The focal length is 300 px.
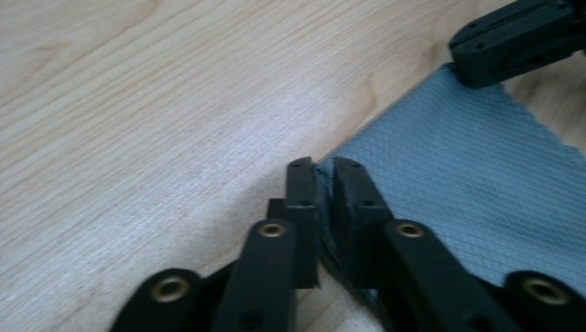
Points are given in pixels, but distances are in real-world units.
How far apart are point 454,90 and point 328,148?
6.8 cm

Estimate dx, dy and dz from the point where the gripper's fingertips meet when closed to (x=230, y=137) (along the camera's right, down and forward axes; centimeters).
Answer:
(-3.5, -1.9, 0.6)

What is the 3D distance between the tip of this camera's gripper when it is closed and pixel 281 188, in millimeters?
14

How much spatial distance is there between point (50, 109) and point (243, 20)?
0.09 m

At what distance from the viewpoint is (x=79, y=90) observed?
118 mm

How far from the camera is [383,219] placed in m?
0.07

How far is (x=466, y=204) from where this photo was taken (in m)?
0.10

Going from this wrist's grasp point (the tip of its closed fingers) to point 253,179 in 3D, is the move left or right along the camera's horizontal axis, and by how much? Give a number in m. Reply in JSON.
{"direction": "left", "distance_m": 0.025}

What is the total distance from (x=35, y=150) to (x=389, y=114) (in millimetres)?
130

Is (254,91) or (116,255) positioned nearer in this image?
(116,255)

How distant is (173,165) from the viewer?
112 mm

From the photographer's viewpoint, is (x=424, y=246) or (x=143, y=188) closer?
(x=424, y=246)

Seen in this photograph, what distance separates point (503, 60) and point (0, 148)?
195 mm

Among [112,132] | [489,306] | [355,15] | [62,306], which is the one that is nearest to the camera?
[489,306]

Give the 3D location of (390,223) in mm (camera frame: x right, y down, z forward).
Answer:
(23, 13, 69)

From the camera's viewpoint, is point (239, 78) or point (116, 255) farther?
point (239, 78)

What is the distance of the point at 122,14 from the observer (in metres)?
0.14

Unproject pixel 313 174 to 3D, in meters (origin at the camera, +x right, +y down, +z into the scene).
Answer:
(0.006, 0.002, 0.087)

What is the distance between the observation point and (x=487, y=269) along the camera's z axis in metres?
0.09

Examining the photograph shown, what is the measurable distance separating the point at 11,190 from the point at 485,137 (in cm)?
17.5

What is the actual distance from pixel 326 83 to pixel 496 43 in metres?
0.07

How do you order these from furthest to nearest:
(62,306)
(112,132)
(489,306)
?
(112,132)
(62,306)
(489,306)

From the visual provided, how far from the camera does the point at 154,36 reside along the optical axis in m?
0.13

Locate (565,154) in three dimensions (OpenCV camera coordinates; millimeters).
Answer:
(110, -5, 120)

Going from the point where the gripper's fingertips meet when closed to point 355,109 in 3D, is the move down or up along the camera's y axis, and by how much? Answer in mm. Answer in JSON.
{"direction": "up", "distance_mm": 32}

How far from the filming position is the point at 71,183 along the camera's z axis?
0.342 ft

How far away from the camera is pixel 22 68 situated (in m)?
0.12
